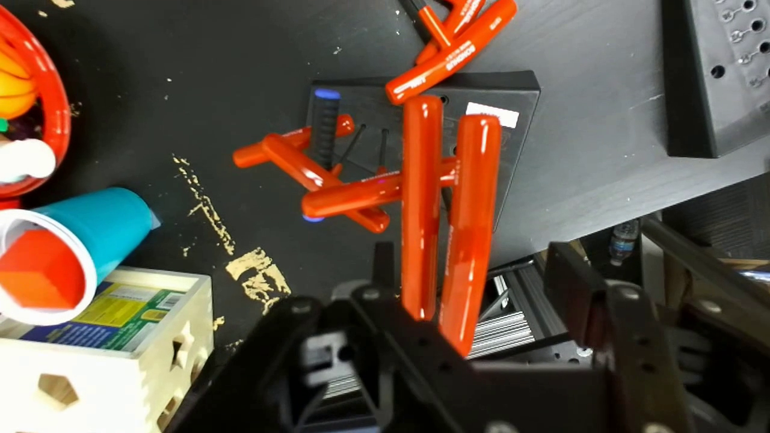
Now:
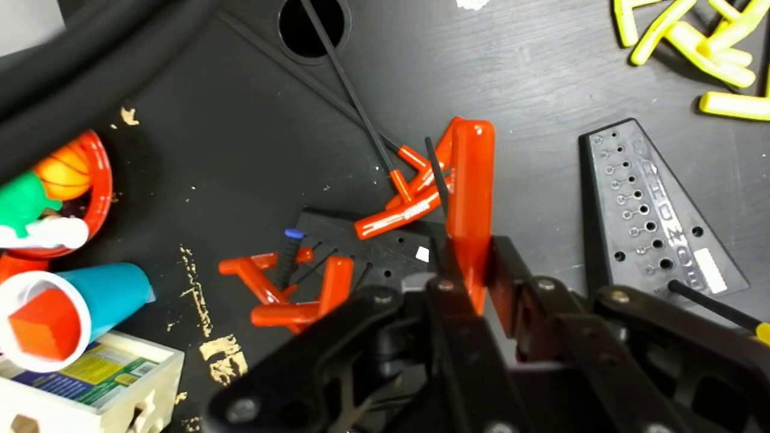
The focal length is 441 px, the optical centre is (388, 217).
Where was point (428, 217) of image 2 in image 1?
[471, 65]
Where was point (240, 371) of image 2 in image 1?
[278, 285]
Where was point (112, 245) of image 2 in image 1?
[90, 169]
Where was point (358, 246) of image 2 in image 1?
[389, 118]
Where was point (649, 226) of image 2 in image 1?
[756, 26]
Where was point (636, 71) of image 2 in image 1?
out of view
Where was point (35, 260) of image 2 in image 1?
[4, 200]
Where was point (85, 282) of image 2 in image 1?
[71, 217]
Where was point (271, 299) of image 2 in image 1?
[319, 183]
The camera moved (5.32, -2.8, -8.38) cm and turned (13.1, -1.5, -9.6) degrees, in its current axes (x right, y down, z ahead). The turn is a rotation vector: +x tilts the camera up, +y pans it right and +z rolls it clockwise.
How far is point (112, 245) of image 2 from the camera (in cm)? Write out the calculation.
Same point in image 1: (90, 169)
Lens distortion: small
With the camera's turn undone = (90, 169) rotated by (-13.1, 1.5, 9.6) degrees = (113, 223)
Shift in y = 223 - 245 = -22 px
Pixels from centre = 223 - 217 = 6 px
Depth = (focal length * move down - pixels from centre * move ahead) / shift = (441 * (-2.8) - 6 * (-8.38)) / (-22) = (-1234.8 - (-50.28)) / (-22) = -1184.52 / (-22) = 53.8 cm
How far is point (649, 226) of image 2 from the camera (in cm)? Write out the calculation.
Same point in image 1: (756, 26)
Lens distortion: small
With the camera's turn undone = (756, 26) rotated by (-13.1, 1.5, 9.6) degrees = (773, 195)
Shift in x = 773 - 649 = 124 px
Pixels from centre = 773 - 388 = 385 px
Depth = (focal length * move right - pixels from centre * move ahead) / shift = (441 * 5.32 - 385 * (-8.38)) / 124 = (2346.12 - (-3226.3)) / 124 = 5572.42 / 124 = 44.9 cm
